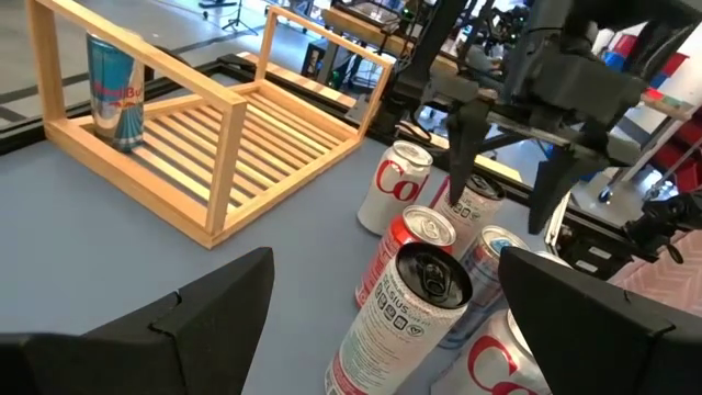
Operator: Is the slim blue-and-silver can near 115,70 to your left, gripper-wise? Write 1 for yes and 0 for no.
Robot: 1
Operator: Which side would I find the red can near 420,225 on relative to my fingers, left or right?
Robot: right
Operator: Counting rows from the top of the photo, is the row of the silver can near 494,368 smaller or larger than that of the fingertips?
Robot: larger
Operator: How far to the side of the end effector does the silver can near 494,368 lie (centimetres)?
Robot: right 9.4 cm
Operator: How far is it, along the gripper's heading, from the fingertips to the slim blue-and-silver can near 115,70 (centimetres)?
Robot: 28.4 cm
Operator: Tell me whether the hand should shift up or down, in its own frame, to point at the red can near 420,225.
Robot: down
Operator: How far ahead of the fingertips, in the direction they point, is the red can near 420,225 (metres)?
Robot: 0.198 m
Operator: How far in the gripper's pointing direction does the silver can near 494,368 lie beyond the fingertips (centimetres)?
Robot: 10.8 cm
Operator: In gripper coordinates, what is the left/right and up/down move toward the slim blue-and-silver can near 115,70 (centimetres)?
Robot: left 25.4 cm, up 5.8 cm
